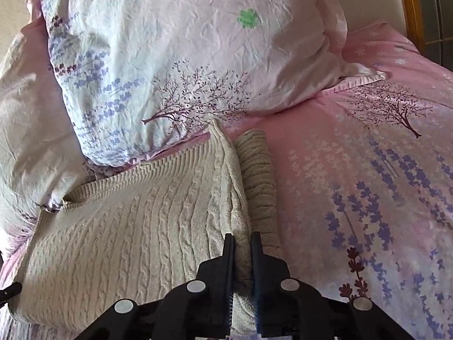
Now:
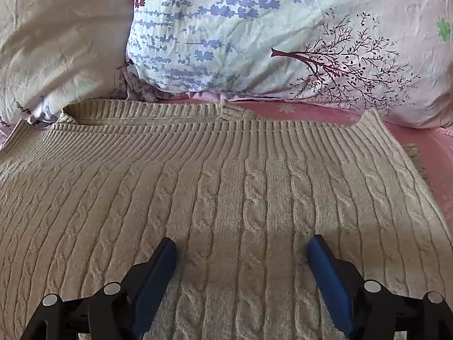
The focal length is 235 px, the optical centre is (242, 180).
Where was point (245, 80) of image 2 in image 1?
[144, 144]
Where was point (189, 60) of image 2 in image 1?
[110, 146]
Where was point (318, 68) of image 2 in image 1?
[174, 115]
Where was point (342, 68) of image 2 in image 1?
[186, 106]
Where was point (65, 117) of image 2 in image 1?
[66, 203]
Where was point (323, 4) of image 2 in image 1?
[149, 77]
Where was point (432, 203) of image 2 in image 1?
[237, 176]
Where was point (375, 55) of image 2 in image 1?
[200, 84]
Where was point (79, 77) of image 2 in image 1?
[64, 177]
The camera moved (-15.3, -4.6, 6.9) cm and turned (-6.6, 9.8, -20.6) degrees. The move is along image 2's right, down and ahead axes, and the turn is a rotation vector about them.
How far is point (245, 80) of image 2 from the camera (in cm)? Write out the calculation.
Same point in image 1: (144, 144)
Lens distortion: too large to triangulate
Depth by eye ≈ 19.7 cm
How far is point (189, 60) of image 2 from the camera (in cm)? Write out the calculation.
Same point in image 1: (110, 146)
Lens distortion: too large to triangulate
Depth by eye ≈ 18.3 cm
